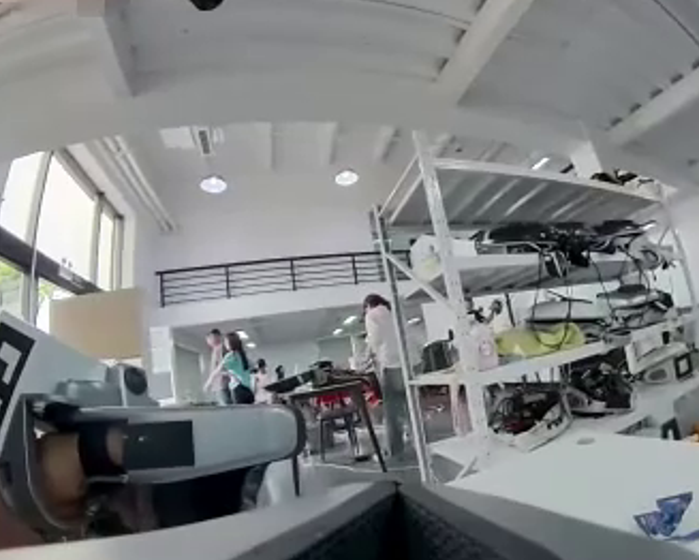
sensor-to-spot at x=469, y=257 distance (metres):
1.14
depth of the table at x=578, y=481 (metres):
0.55
sensor-to-spot at x=445, y=33 distance (metres):
1.71
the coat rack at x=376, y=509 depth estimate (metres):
not in this picture
